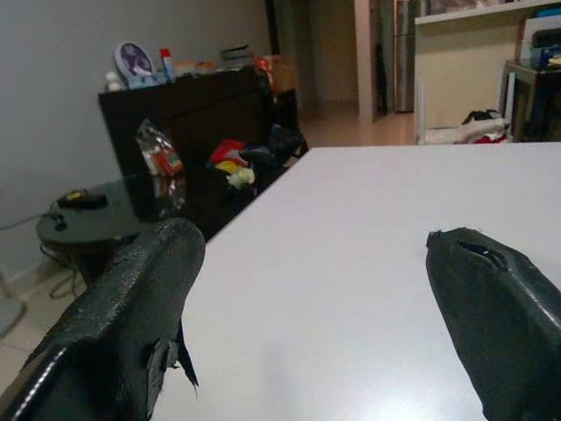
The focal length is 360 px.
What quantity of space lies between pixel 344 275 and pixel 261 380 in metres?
0.144

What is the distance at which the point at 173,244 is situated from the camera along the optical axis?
0.082 meters

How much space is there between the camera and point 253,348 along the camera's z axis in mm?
294

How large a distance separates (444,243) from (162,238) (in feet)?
0.229

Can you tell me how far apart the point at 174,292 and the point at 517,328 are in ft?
0.226

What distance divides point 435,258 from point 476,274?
0.020 m

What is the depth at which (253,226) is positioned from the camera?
50.2cm

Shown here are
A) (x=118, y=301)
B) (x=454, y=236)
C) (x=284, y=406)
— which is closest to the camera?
(x=118, y=301)

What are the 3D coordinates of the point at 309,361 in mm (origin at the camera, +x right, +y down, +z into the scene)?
(22, 115, 275)

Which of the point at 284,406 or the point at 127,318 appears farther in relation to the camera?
the point at 284,406

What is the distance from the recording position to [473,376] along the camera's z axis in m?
0.080

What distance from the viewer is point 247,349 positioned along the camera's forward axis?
29.3 cm

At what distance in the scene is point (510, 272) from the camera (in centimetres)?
7.0

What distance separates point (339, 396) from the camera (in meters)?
0.245

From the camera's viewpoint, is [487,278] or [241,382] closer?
[487,278]

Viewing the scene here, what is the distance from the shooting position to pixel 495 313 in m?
0.071

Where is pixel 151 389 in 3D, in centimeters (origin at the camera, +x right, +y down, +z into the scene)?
(-2.5, 3.5, 7.0)
